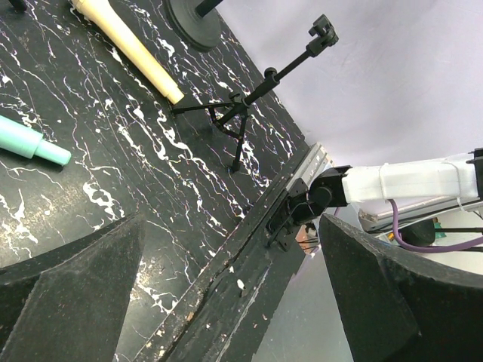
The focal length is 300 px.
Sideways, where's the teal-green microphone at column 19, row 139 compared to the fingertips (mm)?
Around 237 millimeters left.

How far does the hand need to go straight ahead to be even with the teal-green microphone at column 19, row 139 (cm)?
Close to 16.1 centimeters.

